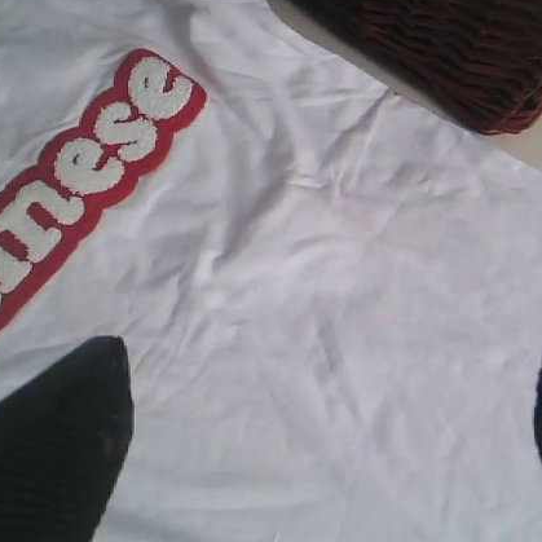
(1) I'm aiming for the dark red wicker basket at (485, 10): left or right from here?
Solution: In the photo, the dark red wicker basket at (485, 10) is found to the right of the gripper.
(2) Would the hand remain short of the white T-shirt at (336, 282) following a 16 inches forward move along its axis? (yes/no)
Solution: No.
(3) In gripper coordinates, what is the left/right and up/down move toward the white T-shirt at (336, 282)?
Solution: The alignment correction needed for the white T-shirt at (336, 282) in the end effector's frame is 0.006 metres right and 0.114 metres down.
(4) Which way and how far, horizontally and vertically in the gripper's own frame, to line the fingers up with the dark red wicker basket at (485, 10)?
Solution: To center the dark red wicker basket at (485, 10) on the tool axis, the gripper moves 0.087 metres right and 0.050 metres up.
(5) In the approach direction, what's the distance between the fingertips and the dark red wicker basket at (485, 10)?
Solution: To be level with the dark red wicker basket at (485, 10), the gripper must still advance 0.260 metres.
